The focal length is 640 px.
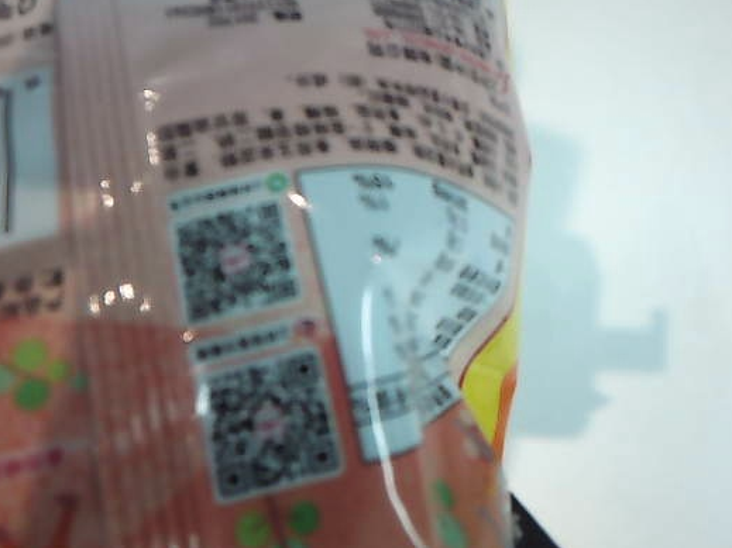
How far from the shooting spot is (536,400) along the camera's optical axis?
22.4 cm

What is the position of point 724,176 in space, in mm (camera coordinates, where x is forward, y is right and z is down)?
(224, 124, -34)

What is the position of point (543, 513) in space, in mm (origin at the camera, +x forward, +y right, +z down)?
(222, 60, 81)

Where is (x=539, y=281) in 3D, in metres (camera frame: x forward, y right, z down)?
(0.227, 0.061, 0.002)

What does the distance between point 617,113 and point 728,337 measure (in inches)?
3.37

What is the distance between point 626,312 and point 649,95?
77 millimetres

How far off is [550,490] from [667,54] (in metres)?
0.158

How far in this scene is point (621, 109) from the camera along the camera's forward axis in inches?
8.98

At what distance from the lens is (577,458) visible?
222 mm

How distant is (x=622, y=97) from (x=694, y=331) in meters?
0.085

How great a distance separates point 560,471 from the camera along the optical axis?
22.2 cm

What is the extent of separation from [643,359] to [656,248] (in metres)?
0.039

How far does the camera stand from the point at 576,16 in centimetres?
23.1

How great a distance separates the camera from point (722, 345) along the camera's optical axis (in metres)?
0.221

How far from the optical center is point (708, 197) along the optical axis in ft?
0.735

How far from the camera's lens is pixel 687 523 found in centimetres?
21.9

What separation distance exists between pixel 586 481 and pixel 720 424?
0.158 feet

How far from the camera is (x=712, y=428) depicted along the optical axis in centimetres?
22.0
